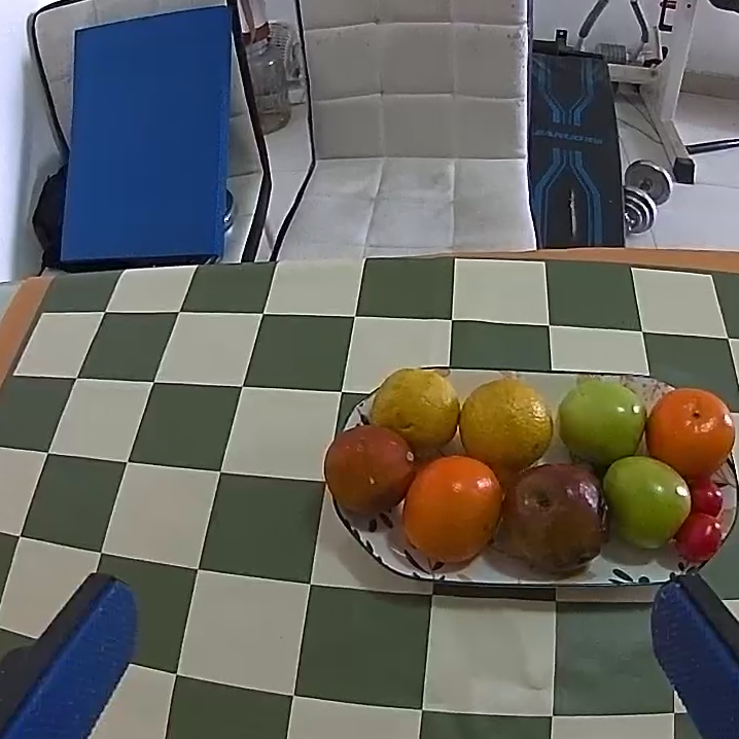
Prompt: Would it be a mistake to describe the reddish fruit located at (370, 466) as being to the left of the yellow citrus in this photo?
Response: no

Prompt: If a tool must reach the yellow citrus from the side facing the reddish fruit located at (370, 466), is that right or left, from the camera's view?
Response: left

